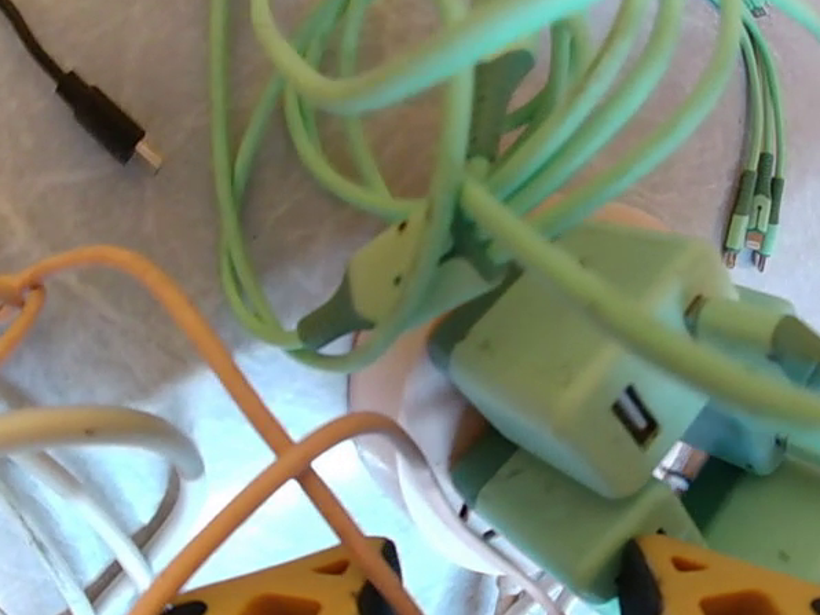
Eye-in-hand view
**Question:** How far in front of the end effector tip, along its axis, is the plug at column 99, row 114?
**Answer:** 3.4 centimeters

**Question:** Whether the plug at column 99, row 114 is to the gripper's right. (yes/no)
**Answer:** No

**Question:** Going by the picture from the wrist, should the gripper shift up or shift down to point at the plug at column 99, row 114?
**Answer:** Up

